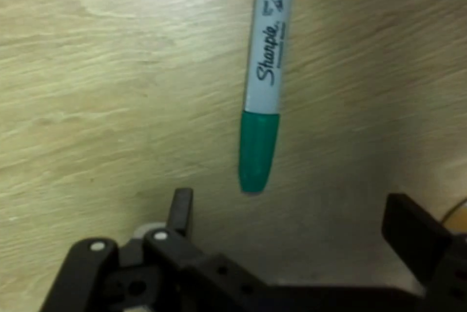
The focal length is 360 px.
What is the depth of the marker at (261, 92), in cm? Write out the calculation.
True size ≈ 2.0 cm
Edges: (244, 91), (279, 94)
Size in the image = √((279 − 244)² + (94 − 91)²) = 35 px
Distance from the camera = focal length × true size / size in the image = 360 × 2.0 / 35 = 20.6 cm
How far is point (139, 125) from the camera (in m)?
0.219
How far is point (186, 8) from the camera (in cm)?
19.9
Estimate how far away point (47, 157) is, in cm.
22.0
